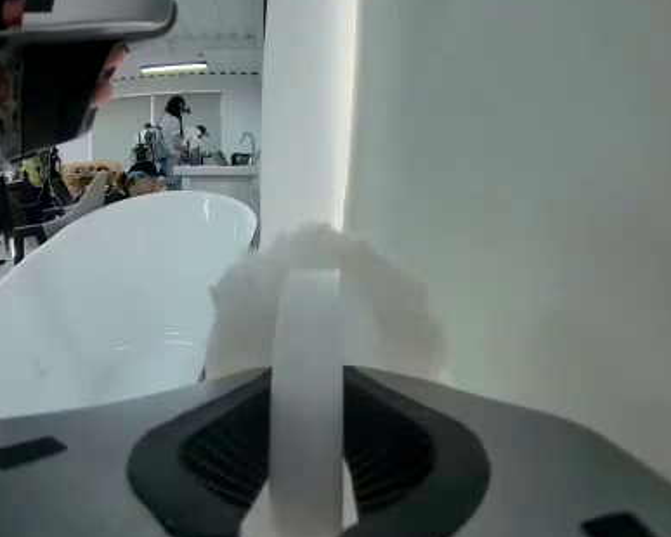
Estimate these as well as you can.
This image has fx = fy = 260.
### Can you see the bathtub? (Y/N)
Y

